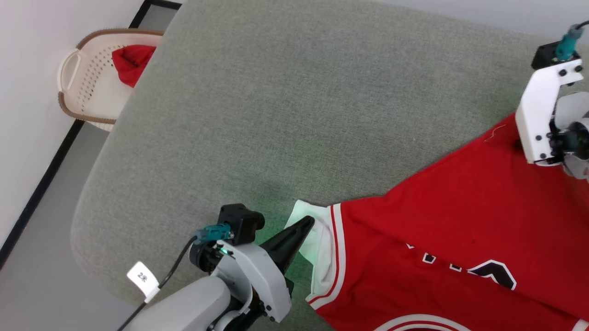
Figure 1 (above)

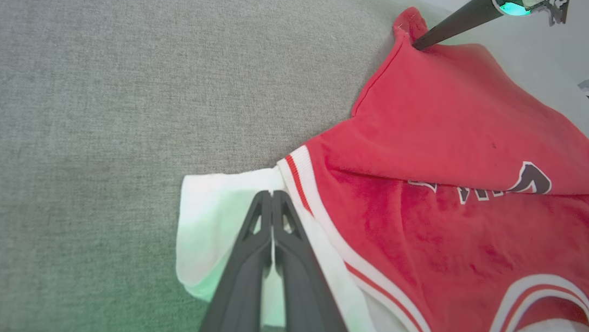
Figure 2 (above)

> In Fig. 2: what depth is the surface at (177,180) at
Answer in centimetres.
12.5 cm.
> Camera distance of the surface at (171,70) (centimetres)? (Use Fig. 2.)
14.6 cm.
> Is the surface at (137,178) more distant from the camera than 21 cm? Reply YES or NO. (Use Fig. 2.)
NO.
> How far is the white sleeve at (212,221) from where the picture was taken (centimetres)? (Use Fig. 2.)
11.7 cm.
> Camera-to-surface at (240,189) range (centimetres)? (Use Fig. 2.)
12.6 cm.
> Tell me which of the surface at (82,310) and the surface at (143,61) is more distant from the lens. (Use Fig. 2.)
The surface at (143,61).
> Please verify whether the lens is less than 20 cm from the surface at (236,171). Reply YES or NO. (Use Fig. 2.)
YES.
